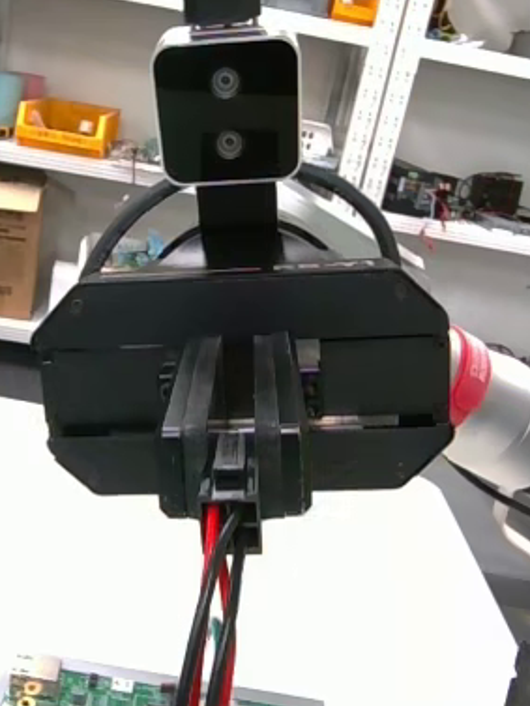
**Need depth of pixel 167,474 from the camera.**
6.6in

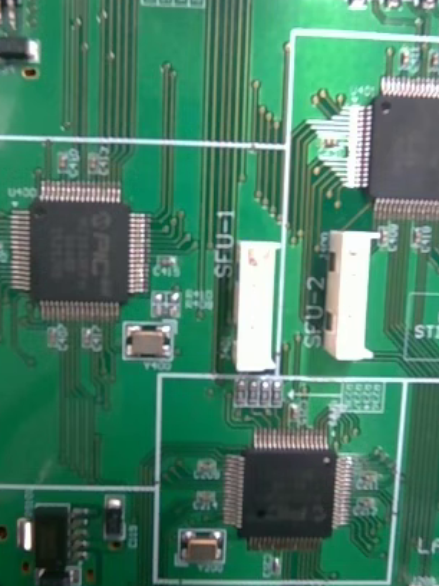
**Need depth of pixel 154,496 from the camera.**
2.4in

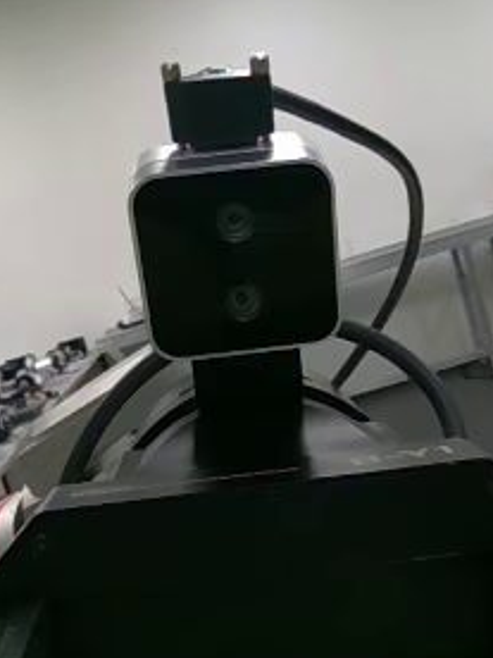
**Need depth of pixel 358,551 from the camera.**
6.9in

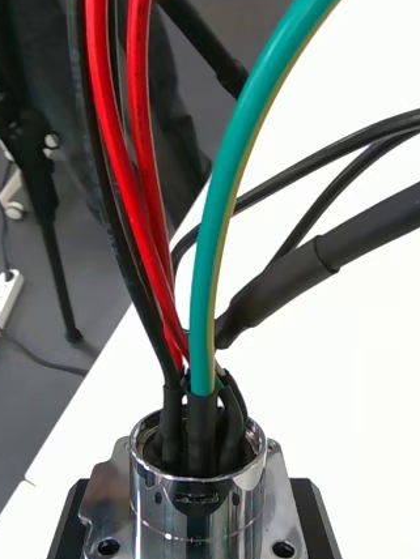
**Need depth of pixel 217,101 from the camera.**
68.2in

